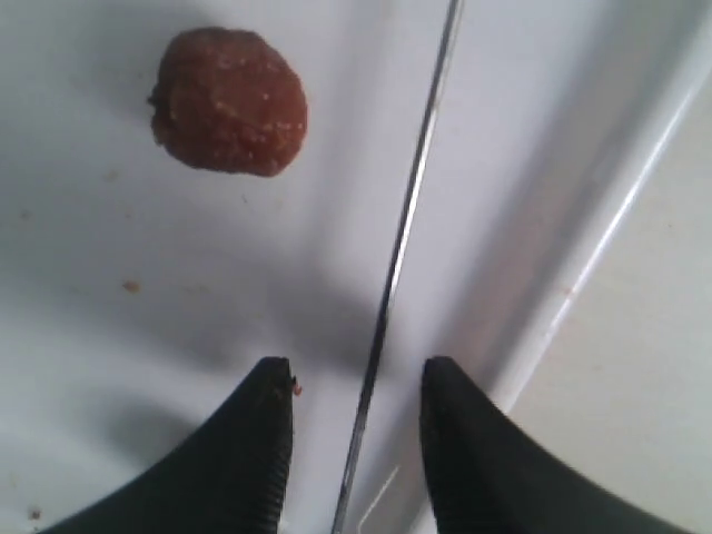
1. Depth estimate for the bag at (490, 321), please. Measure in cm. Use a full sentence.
I can't spot any bag.
2. Find a skewer and give the pixel.
(405, 211)
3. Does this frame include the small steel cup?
No
